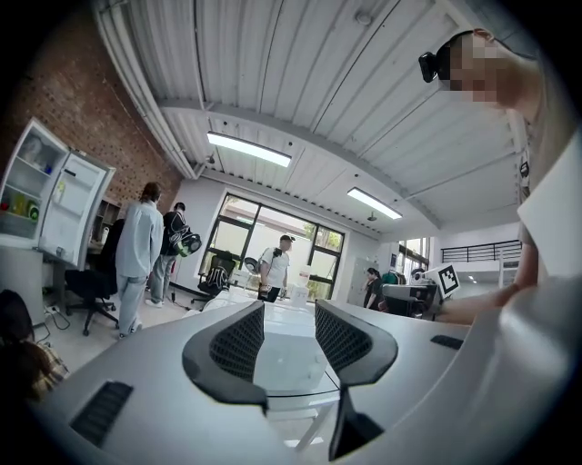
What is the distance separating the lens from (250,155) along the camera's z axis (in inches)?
91.33

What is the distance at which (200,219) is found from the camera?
2.924 meters

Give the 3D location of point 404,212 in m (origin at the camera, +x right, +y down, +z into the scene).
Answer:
(2.590, -0.490, 2.605)

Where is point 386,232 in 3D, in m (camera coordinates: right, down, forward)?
(3.097, -0.044, 3.958)

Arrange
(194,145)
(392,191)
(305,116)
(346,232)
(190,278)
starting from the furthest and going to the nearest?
(346,232)
(190,278)
(194,145)
(392,191)
(305,116)

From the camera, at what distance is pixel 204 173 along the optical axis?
116.84 inches

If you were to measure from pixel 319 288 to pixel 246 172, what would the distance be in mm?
3656

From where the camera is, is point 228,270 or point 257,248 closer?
point 228,270

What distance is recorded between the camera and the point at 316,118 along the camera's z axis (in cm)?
135.2

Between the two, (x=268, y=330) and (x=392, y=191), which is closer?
(x=268, y=330)

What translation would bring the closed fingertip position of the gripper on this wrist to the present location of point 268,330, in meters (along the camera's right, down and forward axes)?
(-0.080, 0.260, 0.283)

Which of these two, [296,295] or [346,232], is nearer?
[296,295]

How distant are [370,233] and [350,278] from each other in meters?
1.725

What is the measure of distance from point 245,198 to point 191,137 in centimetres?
193.7

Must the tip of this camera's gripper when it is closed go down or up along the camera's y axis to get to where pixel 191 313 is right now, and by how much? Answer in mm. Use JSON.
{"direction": "down", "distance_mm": 442}

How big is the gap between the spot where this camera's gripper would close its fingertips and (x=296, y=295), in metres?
3.215

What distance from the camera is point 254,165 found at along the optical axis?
260.4 cm

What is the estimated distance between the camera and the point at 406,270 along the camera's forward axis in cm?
473.5

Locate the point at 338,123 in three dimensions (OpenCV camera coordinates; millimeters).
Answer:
(575, -1333, 1343)

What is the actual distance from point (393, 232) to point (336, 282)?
2.320 meters

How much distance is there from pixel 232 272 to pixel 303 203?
2.386 meters

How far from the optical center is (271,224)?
143.74 inches

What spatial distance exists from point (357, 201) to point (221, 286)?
10.892 ft

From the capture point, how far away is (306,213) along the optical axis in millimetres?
3703

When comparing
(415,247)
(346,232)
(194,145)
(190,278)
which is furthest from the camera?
(415,247)

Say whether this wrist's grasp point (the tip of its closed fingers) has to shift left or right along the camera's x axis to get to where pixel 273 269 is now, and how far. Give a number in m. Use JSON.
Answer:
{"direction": "left", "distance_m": 0.275}

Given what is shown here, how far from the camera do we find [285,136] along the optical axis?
1524 millimetres
